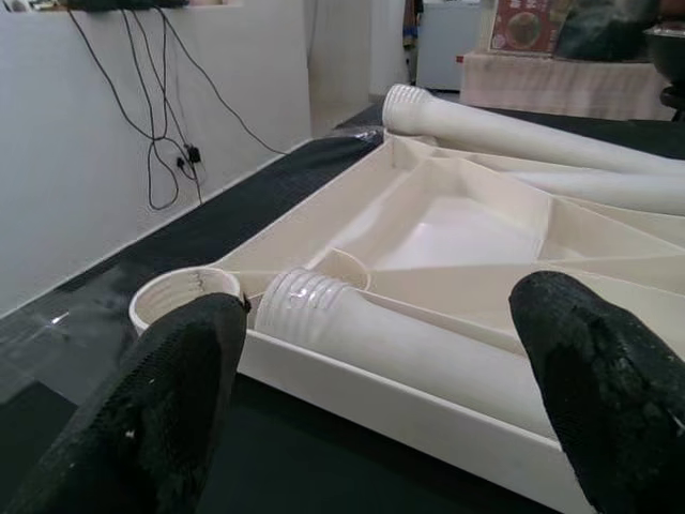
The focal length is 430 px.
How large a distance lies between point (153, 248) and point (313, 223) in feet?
0.40

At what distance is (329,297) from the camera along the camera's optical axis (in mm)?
208

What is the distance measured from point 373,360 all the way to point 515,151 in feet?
0.90

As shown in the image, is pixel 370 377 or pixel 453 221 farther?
pixel 453 221

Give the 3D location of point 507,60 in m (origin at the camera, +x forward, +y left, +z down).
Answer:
(1.156, -0.457, -0.521)

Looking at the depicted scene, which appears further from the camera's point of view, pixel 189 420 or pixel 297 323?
pixel 297 323

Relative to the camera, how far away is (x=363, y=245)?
30.8 cm

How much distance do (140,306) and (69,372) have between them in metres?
0.06

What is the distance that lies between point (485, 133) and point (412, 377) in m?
0.28

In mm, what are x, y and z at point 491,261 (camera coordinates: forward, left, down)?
(287, -102, 5)

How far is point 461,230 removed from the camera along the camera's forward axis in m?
0.33

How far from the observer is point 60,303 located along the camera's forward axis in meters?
0.28

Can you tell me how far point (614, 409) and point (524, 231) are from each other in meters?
0.28

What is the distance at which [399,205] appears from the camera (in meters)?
0.36

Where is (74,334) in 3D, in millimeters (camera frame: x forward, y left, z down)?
(252, 152, 46)

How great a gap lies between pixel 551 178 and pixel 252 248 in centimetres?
24.0

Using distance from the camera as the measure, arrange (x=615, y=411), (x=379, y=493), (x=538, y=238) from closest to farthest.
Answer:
(x=615, y=411), (x=379, y=493), (x=538, y=238)

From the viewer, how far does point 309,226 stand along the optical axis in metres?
0.32

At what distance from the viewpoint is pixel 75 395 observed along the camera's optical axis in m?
0.21

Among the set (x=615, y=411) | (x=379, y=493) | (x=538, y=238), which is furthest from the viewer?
(x=538, y=238)

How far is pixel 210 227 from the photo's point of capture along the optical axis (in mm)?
356

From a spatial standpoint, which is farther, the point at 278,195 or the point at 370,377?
the point at 278,195

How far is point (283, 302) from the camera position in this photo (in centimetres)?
21.2
